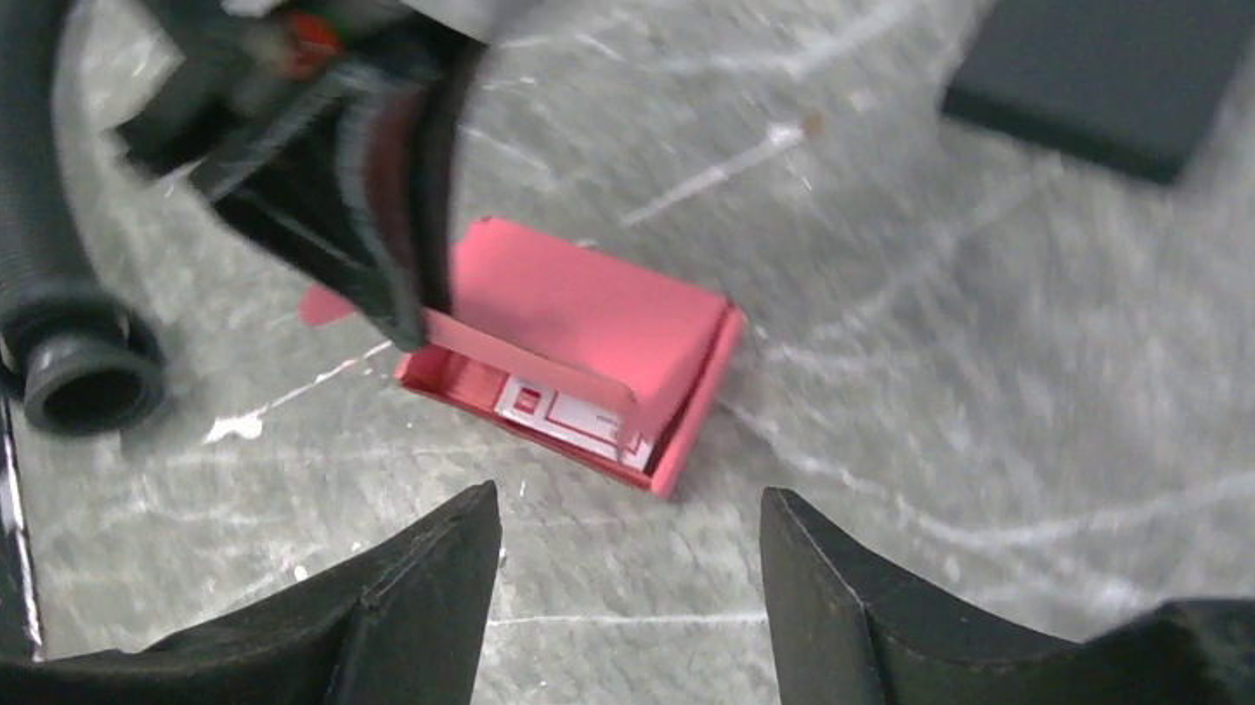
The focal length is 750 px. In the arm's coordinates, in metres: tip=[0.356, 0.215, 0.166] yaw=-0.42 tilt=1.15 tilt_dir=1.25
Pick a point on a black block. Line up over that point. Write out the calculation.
Black block: at (1091, 77)
Spot straight below the gripper: (734, 564)
Gap right in the picture ≈ 0.151 m
Gap up in the picture ≈ 0.187 m
Picture right, in the arm's axes = (cos(yaw), sin(yaw)) = (cos(-0.42), sin(-0.42)) = (0.913, -0.408)
Picture up, in the arm's axes = (-sin(yaw), cos(yaw)) = (0.408, 0.913)
Move = gap right × picture right + gap up × picture up = 0.151 × (0.913, -0.408) + 0.187 × (0.408, 0.913) = (0.214, 0.109) m
New position = tip + move = (0.356, 0.215) + (0.214, 0.109) = (0.570, 0.324) m
Distance to move = √(0.214² + 0.109²) = 0.240 m
Lined up before moving (within 0.02 m)? 0.240 ≥ 0.02, so no
